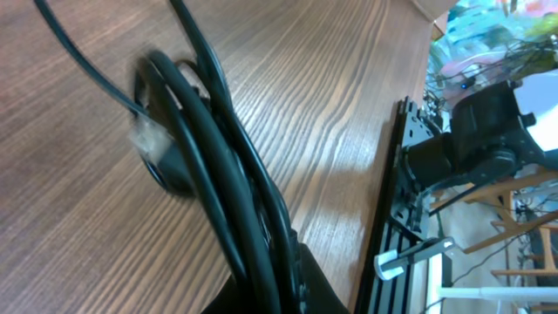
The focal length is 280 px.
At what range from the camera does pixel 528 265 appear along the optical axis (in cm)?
212.7

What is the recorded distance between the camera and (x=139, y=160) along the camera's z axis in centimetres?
23.8

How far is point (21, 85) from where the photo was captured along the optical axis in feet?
0.699

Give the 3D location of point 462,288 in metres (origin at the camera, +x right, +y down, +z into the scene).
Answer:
(1.146, 0.818, 1.752)

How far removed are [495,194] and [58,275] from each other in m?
2.266

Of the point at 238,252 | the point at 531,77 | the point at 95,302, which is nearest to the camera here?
the point at 238,252

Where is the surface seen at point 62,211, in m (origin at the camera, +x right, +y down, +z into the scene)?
(-0.154, 0.038, 0.199)

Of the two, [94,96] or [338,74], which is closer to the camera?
[94,96]

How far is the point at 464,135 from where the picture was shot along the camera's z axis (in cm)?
30.7

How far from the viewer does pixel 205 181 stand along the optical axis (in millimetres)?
65

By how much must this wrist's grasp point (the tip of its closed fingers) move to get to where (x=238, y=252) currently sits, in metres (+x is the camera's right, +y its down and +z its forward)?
(-0.008, -0.012, -0.030)

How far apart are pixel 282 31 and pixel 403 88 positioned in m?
0.260

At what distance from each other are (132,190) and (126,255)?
5.0cm

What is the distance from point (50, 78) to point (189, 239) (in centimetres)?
17.1

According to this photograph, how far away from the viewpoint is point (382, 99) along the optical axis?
0.469 m

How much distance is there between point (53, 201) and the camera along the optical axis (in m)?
0.198

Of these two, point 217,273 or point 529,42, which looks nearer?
point 217,273

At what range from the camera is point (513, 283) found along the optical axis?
6.574 ft

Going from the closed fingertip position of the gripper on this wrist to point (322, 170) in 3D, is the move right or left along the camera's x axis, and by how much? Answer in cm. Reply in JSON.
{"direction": "right", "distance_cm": 5.2}

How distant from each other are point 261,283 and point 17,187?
0.709 ft

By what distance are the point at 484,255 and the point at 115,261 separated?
8.118 ft

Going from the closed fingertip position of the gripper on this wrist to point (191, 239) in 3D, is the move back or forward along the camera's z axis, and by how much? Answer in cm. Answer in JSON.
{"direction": "forward", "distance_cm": 14.1}

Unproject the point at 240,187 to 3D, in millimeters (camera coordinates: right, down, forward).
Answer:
(-9, 7, 66)

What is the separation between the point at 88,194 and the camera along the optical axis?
210 mm

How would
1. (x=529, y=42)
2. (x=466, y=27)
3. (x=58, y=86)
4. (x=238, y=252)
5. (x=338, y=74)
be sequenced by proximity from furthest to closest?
(x=466, y=27) > (x=529, y=42) > (x=338, y=74) > (x=58, y=86) > (x=238, y=252)

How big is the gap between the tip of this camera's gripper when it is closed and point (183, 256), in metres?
0.161

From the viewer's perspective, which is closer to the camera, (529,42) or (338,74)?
(338,74)
